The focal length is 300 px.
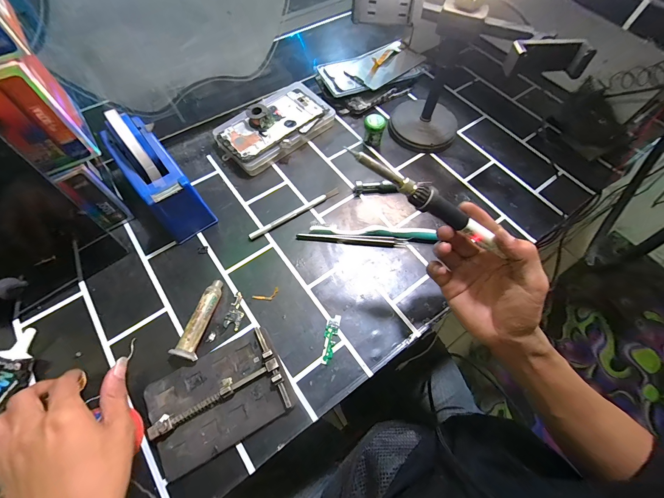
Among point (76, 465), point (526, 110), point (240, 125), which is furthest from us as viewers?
point (526, 110)

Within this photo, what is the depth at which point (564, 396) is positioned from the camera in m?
0.293

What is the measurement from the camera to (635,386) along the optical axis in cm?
102.7

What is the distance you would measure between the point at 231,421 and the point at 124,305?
0.603 feet

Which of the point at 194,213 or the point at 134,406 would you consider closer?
the point at 134,406

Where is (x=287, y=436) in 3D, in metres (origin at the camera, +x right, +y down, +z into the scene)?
(-0.043, 0.182, 0.287)

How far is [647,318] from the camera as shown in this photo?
116.1 cm

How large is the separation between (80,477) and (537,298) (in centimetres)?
37.4

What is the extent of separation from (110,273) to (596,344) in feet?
4.856

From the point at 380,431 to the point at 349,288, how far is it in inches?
8.75

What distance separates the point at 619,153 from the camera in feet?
1.574

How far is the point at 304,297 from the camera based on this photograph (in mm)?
350

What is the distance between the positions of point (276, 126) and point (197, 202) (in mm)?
169

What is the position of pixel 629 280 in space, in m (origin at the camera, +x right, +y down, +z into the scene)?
(1.210, 0.127, 1.206)

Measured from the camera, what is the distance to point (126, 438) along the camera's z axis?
245 mm

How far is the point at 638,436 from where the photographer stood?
0.301 m

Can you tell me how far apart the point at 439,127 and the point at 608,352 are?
3.933 feet

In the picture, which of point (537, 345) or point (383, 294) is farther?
point (383, 294)

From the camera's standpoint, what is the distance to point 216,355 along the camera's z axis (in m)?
0.311

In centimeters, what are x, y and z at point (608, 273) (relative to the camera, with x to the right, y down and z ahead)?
(112.5, 9.8, 120.6)

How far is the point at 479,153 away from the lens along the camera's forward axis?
0.468 m

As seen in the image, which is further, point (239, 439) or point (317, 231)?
point (317, 231)

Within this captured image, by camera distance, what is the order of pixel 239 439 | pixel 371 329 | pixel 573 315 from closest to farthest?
pixel 239 439, pixel 371 329, pixel 573 315
